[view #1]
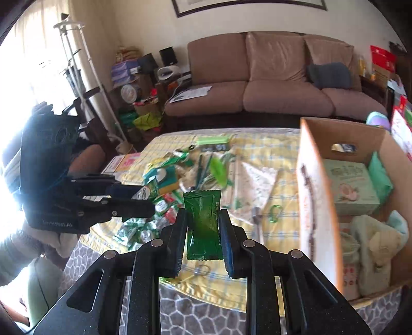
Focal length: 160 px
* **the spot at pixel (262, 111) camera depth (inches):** 36.0
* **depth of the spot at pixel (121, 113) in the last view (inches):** 66.5
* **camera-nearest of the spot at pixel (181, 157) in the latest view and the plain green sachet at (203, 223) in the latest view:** plain green sachet at (203, 223) in the latest view
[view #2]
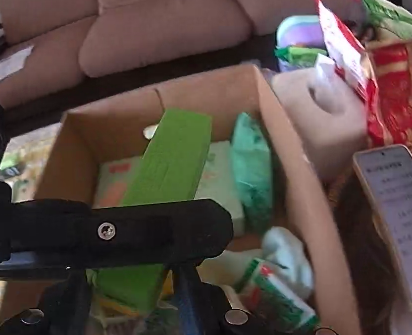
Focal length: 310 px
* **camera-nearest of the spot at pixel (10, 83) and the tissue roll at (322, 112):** tissue roll at (322, 112)
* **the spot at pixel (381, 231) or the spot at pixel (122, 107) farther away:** spot at pixel (122, 107)
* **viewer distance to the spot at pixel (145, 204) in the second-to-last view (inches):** 5.4
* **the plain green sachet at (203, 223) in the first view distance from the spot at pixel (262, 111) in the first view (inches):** 38.6
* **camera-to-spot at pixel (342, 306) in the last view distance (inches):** 7.4
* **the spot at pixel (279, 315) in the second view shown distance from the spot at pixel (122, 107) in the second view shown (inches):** 12.4
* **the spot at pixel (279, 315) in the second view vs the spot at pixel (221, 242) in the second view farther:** spot at pixel (279, 315) in the second view
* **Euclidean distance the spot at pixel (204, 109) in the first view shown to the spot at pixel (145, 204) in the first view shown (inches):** 39.6
